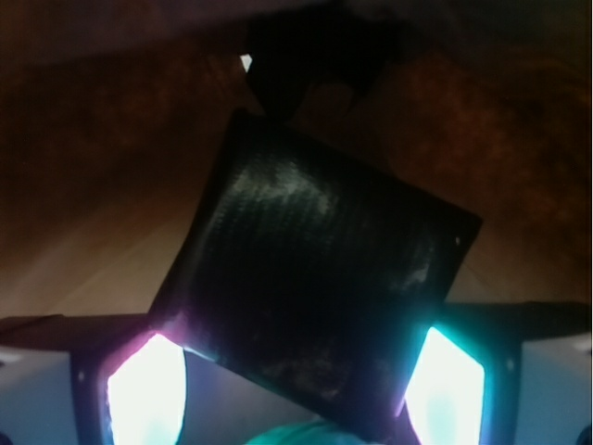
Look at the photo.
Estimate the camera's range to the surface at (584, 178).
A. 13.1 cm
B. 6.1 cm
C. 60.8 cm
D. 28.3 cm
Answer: B.
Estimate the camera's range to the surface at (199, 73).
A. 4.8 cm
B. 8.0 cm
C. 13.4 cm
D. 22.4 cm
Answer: B.
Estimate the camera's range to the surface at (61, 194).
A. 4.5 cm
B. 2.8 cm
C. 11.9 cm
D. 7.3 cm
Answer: D.
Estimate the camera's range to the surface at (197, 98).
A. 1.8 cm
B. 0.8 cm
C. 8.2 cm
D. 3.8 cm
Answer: C.
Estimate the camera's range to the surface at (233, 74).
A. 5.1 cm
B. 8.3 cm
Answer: B.
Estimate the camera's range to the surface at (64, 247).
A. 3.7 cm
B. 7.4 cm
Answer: B.
